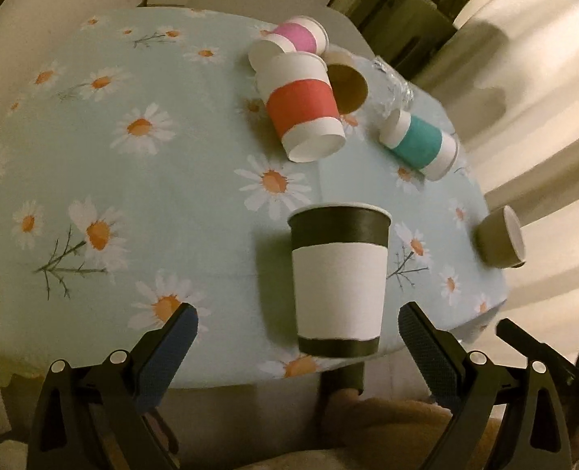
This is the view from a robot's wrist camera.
Q1. camera to the red-banded cup at pixel (303, 114) distance pls
A1. 18.7 cm.

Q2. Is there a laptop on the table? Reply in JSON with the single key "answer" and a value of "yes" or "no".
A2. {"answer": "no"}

Q3. The pink-banded cup at pixel (294, 39) and the black-and-white cup at pixel (340, 281): which one is nearer to the camera?
A3. The black-and-white cup.

Q4. From the camera, how far is the brown cup at pixel (349, 83)?
A4. 24.3 cm.

Q5. how far the red-banded cup at pixel (303, 114) from the brown cup at pixel (349, 83)
A5. 10.8 cm.

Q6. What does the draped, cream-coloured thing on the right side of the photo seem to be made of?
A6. It seems to be made of fabric.

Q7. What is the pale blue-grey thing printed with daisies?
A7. a tablecloth

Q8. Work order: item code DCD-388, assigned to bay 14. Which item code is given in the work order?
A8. DCD-388

